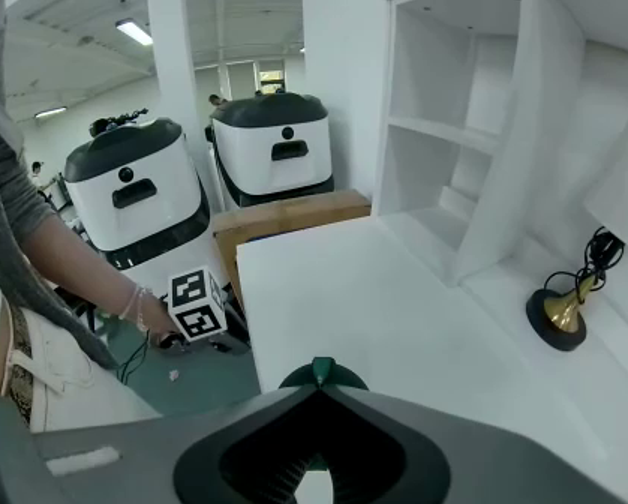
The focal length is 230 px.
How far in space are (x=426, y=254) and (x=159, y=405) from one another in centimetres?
131.3

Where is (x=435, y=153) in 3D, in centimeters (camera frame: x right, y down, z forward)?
(30.7, -25.8, 52.1)

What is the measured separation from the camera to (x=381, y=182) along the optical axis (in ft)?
1.713

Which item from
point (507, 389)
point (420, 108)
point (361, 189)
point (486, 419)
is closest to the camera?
point (486, 419)

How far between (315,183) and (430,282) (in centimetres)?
81.9

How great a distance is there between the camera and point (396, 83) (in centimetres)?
39.3

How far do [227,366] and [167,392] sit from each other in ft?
1.137

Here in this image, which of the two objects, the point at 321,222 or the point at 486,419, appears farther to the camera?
the point at 321,222

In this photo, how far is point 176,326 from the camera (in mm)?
311

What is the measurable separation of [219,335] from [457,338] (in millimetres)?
382

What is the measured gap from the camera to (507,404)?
206 mm

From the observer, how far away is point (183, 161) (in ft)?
2.711

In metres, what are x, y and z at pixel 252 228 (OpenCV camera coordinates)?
(-0.215, -0.083, 0.784)

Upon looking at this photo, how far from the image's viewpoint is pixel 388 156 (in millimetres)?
488

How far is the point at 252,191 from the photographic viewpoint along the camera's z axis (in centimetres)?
98.3

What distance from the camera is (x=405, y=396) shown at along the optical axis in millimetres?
240

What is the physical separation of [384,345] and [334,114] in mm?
1261

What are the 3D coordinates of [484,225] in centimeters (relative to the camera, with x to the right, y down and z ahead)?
(27.4, -4.8, 31.3)

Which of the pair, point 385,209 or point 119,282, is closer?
point 119,282

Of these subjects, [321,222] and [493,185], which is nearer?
[493,185]

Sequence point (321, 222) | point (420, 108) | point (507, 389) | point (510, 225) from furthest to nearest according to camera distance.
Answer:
point (321, 222), point (420, 108), point (510, 225), point (507, 389)

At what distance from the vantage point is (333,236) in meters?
0.536

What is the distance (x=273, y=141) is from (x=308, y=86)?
89.5 centimetres
